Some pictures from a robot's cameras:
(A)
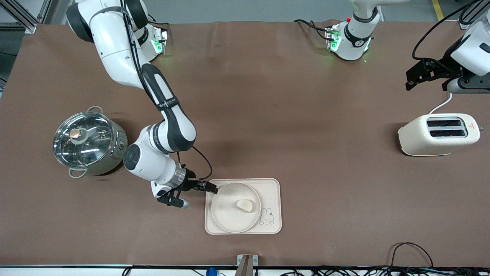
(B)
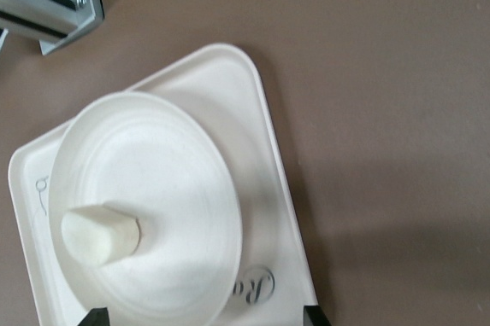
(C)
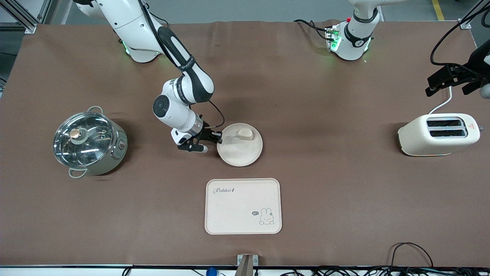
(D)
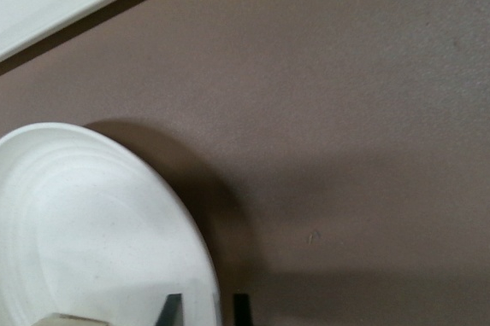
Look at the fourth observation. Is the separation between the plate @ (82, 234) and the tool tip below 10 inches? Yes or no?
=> yes
